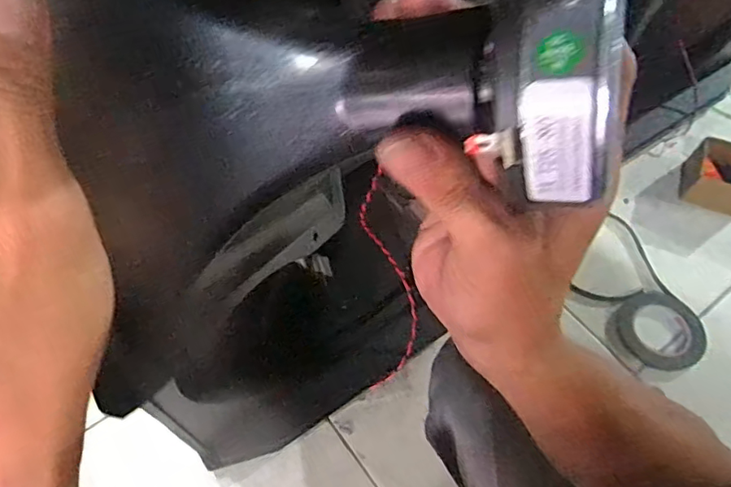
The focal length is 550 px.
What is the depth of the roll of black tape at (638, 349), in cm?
85.2
